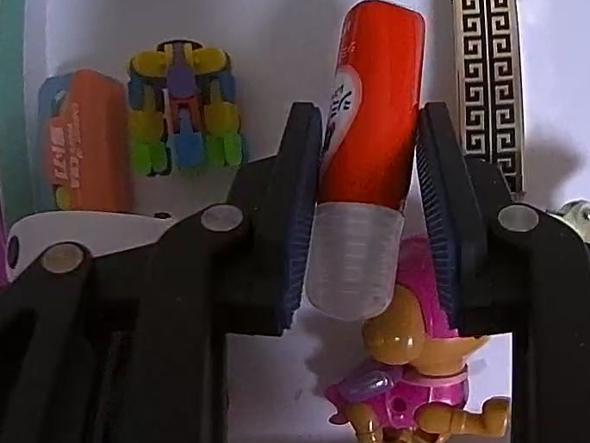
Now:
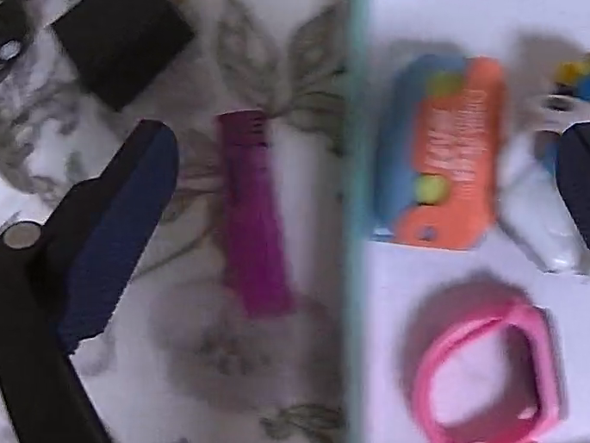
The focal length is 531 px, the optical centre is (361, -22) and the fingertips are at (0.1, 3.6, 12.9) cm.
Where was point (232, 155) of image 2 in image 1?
out of view
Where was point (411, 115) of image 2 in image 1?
[43, 134]
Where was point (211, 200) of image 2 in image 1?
out of view
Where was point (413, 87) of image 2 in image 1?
[44, 110]
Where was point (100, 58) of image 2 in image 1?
out of view
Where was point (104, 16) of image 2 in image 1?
out of view
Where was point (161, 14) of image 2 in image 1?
out of view
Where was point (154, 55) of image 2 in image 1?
out of view
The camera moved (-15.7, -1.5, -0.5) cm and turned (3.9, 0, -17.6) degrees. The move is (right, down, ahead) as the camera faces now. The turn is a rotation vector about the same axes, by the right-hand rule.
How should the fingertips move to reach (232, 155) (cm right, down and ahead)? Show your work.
Same point in image 1: out of view, so can't triangulate
Depth ~ 18.6 cm
Right of the camera ~ -4.8 cm
Down from the camera ~ 6.6 cm
Offset = (right, down, depth) - fingertips = (-4.8, 6.6, 18.6) - (0.1, 3.6, 12.9) = (-4.9, 3.0, 5.7) cm
Between the fingers? no
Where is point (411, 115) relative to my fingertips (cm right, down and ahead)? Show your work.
Same point in image 1: (43, 134)
Lens distortion: too large to triangulate
Depth ~ 17.6 cm
Right of the camera = (x - centre x) * depth / focal length = (411 - 361) * 17.6 / 531 = 1.7 cm
Down from the camera = (y - centre y) * depth / focal length = (115 - (-22)) * 17.6 / 531 = 4.5 cm
Offset = (right, down, depth) - fingertips = (1.7, 4.5, 17.6) - (0.1, 3.6, 12.9) = (1.6, 0.9, 4.7) cm
Between the fingers? no
